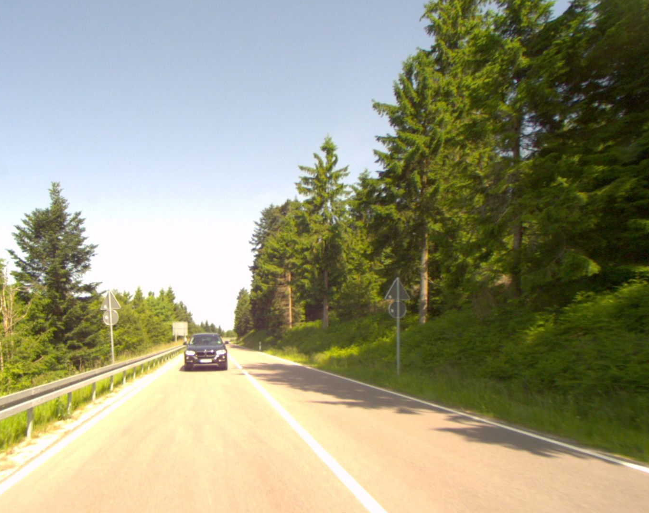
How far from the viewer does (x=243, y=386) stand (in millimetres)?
13258

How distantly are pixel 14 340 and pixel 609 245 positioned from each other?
903 inches

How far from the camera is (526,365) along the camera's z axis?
1310 cm

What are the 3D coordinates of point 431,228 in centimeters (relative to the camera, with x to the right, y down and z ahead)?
(532, -132, 2664)

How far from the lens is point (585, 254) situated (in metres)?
15.0

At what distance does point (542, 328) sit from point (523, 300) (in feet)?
3.63

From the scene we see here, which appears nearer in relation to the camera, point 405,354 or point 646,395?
point 646,395

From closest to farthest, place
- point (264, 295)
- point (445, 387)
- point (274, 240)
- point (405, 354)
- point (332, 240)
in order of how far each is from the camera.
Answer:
point (445, 387)
point (405, 354)
point (332, 240)
point (264, 295)
point (274, 240)

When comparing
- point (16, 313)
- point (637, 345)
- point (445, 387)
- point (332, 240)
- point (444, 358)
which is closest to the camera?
point (637, 345)

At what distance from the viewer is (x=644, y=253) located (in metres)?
18.2

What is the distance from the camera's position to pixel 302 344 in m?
40.2

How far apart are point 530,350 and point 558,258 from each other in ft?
12.0

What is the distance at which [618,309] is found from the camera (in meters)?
12.7

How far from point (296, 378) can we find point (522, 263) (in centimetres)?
848

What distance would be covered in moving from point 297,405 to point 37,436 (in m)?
5.72

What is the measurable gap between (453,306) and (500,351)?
10043 millimetres

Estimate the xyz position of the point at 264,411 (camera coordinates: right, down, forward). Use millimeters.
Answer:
(-1272, 3243, 8873)

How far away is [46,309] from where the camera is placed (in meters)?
26.4

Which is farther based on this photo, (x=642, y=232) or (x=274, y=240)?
(x=274, y=240)

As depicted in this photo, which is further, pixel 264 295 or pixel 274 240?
pixel 274 240

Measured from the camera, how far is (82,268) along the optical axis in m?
29.0

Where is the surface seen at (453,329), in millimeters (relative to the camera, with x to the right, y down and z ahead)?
(4742, 2962, 18654)

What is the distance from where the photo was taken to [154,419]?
26.0ft
